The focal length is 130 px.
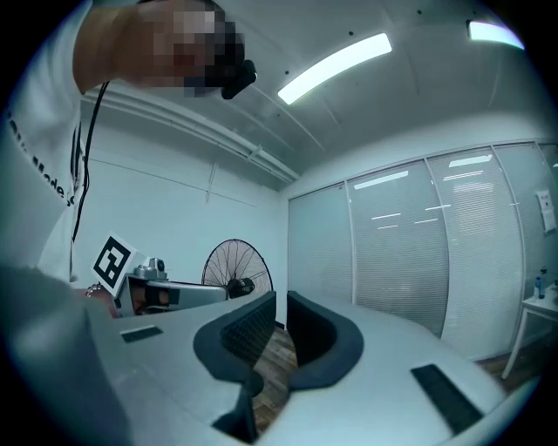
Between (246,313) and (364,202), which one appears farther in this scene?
(364,202)

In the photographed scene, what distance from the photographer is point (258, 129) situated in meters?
2.181

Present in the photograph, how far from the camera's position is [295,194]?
7.890 feet

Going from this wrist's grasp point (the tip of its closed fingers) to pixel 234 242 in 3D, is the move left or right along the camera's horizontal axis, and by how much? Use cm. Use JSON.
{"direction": "left", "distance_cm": 35.7}

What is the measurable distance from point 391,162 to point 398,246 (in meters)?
1.079

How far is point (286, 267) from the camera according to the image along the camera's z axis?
2.224 meters

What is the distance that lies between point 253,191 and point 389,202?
2074 mm

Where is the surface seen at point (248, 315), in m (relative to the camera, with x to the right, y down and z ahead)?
(-0.019, 0.055, 0.070)

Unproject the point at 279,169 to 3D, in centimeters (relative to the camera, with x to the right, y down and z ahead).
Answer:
(-0.6, -98.0, 220.5)

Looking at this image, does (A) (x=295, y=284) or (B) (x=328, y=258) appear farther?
(A) (x=295, y=284)

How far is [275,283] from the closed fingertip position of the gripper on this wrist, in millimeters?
2299

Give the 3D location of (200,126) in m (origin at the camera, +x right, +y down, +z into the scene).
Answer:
(-0.984, -1.232, 1.273)

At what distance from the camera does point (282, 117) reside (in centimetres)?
202.2

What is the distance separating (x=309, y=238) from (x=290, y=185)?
113.2cm

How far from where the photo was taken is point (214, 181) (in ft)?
5.987

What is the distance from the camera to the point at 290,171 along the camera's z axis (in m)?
2.228

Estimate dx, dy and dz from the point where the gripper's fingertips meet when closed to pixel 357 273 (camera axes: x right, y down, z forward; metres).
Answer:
(0.980, 0.545, 1.343)

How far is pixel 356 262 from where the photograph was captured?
1.489m

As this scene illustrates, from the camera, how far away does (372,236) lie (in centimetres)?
140.8

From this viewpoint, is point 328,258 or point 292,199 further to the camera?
point 292,199

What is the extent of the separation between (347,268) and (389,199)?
1011mm

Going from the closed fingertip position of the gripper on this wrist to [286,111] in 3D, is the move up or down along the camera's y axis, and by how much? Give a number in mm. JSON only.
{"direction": "up", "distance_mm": 1494}

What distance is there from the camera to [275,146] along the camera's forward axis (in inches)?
101.84

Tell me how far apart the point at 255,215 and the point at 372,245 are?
1.799 m

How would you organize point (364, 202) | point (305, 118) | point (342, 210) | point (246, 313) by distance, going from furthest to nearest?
point (305, 118) > point (342, 210) > point (364, 202) > point (246, 313)

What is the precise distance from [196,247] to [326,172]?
223.0 centimetres

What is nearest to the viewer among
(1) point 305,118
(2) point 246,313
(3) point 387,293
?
(2) point 246,313
